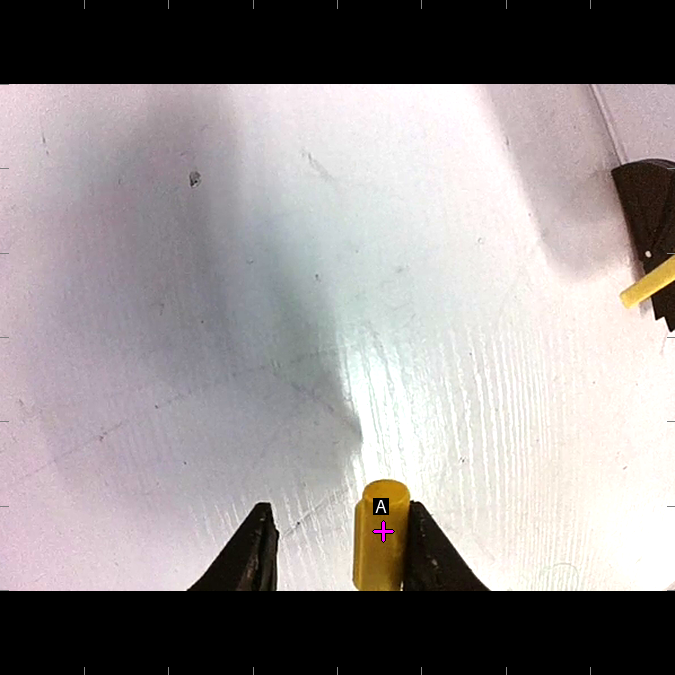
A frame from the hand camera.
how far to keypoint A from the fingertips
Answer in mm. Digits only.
18
